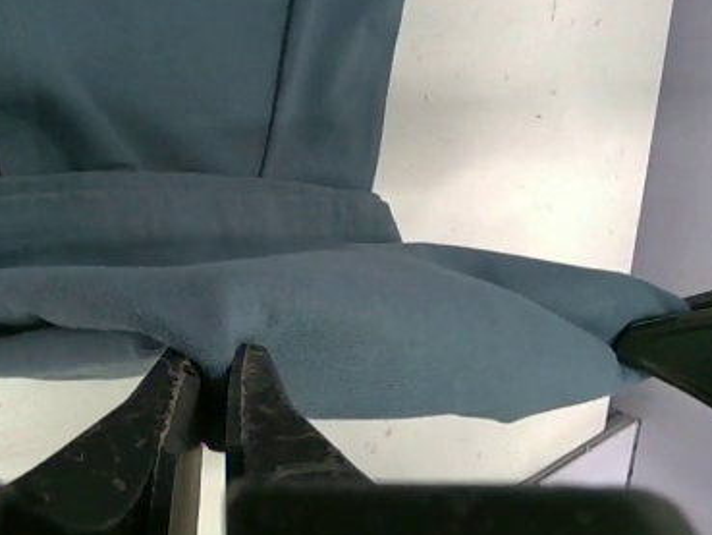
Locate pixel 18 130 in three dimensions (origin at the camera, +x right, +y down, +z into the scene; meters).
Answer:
(-0.120, -0.049, 0.256)

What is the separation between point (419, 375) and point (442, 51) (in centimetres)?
28.7

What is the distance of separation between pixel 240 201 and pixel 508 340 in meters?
0.14

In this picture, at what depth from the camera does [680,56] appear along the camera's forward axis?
70.2cm

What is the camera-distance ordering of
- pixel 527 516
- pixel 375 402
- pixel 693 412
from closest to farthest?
1. pixel 527 516
2. pixel 375 402
3. pixel 693 412

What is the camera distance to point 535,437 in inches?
25.66

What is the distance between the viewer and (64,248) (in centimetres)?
26.2

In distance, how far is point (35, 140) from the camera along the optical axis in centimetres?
26.1

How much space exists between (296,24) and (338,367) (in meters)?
0.21

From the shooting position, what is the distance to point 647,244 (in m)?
0.75

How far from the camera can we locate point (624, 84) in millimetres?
626

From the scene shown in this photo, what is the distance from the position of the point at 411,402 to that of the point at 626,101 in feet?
1.64

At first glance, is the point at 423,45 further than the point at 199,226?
Yes

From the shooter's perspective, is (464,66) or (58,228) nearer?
(58,228)

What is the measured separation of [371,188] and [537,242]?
0.689ft

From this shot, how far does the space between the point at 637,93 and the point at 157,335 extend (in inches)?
23.33

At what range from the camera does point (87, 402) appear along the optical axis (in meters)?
0.31

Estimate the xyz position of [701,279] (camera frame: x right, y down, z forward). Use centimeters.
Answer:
(30.8, 1.1, 73.0)

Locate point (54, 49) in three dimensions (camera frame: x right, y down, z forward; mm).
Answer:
(-107, -78, 258)

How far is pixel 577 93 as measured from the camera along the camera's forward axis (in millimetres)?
573

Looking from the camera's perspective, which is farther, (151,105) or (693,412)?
(693,412)

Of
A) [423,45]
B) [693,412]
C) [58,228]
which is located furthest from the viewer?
[693,412]

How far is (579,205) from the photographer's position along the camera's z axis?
24.31 inches
